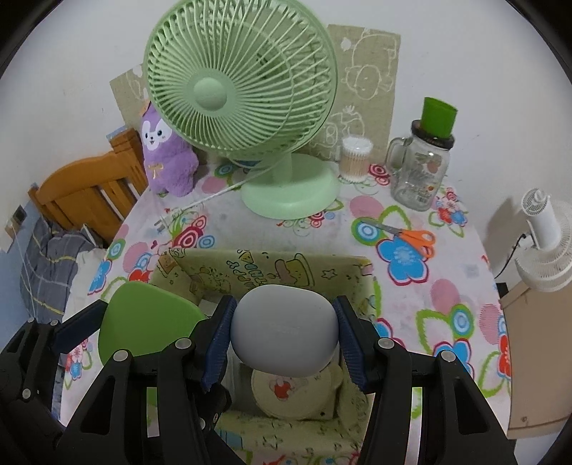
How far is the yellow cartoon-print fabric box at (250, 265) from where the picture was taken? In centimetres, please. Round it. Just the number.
19
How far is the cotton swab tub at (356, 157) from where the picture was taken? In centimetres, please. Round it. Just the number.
34
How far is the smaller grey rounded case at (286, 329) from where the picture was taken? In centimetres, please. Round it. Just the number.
10
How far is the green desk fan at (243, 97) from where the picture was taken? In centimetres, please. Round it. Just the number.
16
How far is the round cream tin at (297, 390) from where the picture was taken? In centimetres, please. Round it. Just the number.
16
